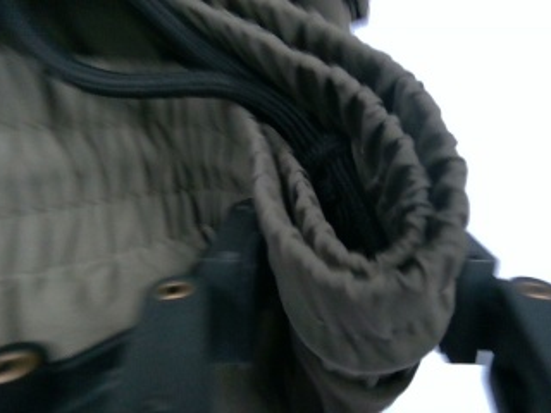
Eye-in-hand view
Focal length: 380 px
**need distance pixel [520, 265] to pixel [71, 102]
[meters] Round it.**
Looks like 0.18 m.

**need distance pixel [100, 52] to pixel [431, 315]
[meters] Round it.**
Looks like 0.13 m.

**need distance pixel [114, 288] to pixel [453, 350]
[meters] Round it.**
Looks like 0.08 m.

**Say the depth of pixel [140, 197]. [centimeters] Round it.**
Its depth is about 12 cm.

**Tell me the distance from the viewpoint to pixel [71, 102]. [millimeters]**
Depth: 118 mm.

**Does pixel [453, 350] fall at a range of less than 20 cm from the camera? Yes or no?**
Yes

